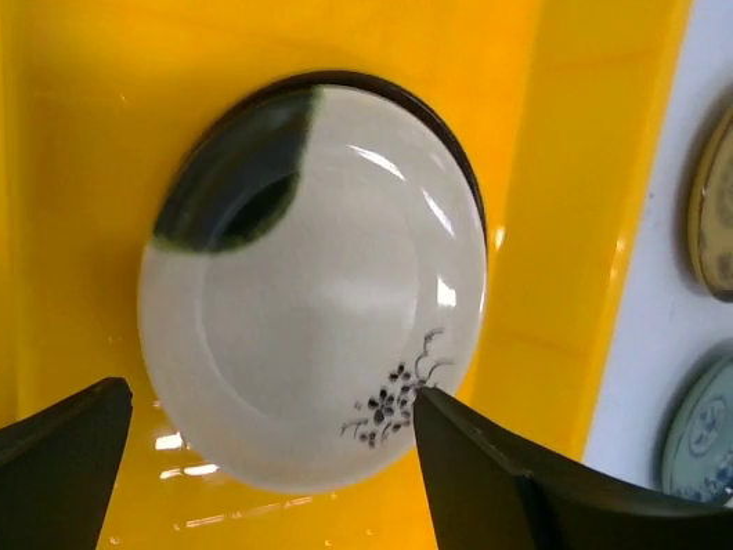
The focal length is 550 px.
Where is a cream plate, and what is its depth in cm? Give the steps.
Location: (310, 289)
Endpoints: (313, 72), (313, 492)
Apparent size = 492 - 72 = 420 px
Real size ≈ 15.4 cm
Depth = focal length × real size / apparent size = 550 × 15.4 / 420 = 20.2 cm
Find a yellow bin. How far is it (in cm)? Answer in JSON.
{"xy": [43, 205], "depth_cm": 17.2}
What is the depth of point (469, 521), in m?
0.104
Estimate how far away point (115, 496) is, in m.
0.211
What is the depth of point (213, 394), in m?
0.197
